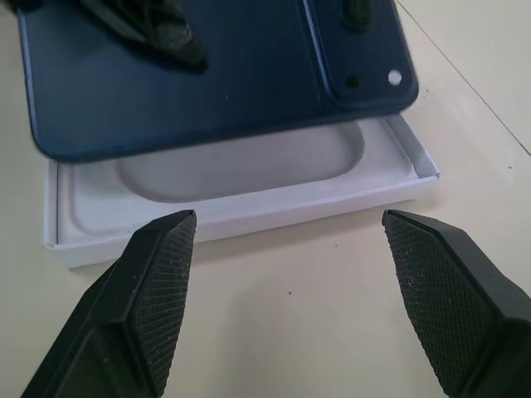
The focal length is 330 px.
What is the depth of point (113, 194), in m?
0.160
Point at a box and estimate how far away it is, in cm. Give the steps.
Position in the image: (248, 195)
Edge pixels: (44, 216), (435, 165)
Span in pixels = √((435 − 44)² + (216 − 165)²) = 394 px
Real span ≈ 20.1 cm
Depth = focal length × real span / span in pixels = 330 × 20.1 / 394 = 16.8 cm
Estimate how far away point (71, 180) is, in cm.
16.1
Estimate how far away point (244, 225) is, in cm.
15.9
